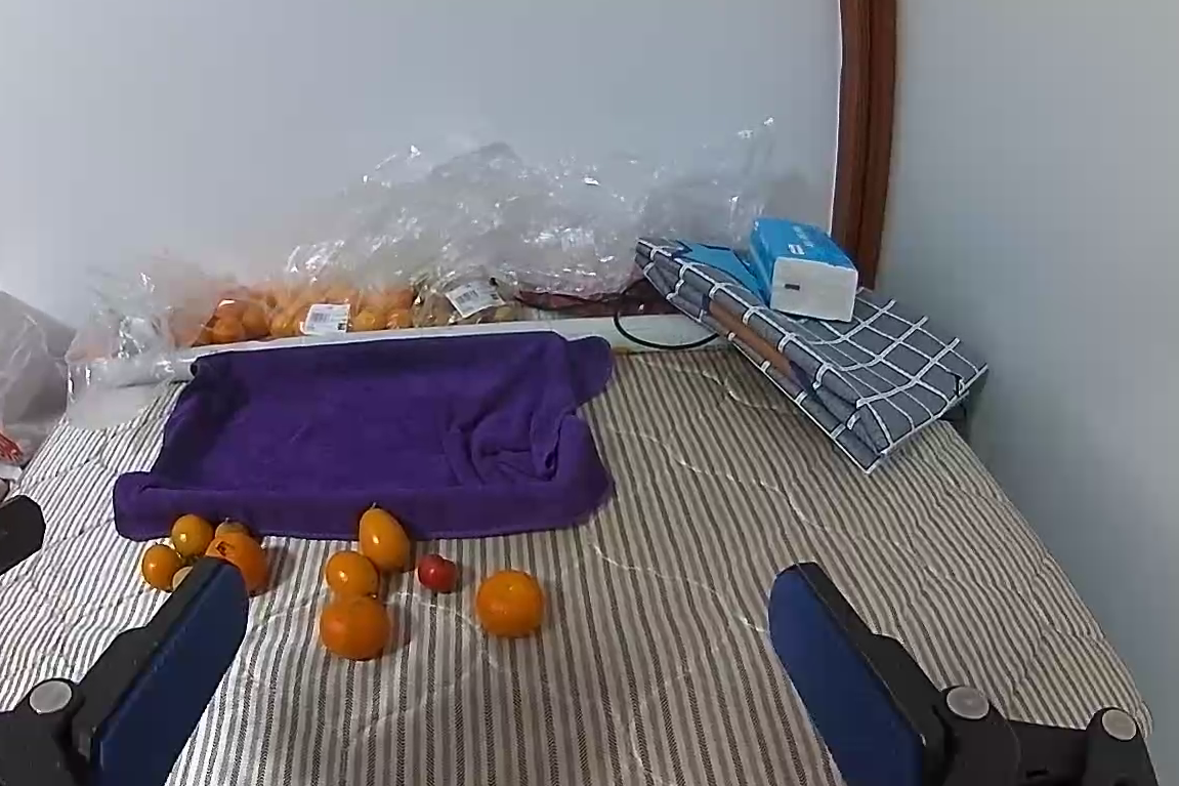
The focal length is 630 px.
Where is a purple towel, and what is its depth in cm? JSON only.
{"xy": [464, 435], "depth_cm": 49.9}
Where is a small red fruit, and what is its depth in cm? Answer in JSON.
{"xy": [435, 569], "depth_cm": 37.6}
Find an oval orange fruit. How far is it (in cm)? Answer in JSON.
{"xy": [509, 602], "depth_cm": 34.3}
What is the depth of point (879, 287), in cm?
70.7
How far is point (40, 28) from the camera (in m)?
0.52
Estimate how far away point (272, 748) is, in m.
0.29
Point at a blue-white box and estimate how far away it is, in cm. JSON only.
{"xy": [805, 274], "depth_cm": 54.0}
